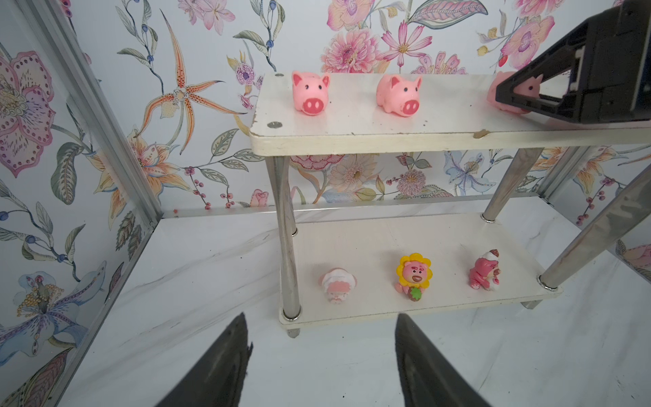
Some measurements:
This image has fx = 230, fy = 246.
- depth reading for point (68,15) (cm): 36.5
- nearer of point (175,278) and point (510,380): point (510,380)
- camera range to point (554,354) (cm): 39.9
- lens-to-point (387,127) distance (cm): 18.5
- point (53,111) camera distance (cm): 37.4
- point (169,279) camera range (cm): 46.0
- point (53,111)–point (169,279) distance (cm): 33.2
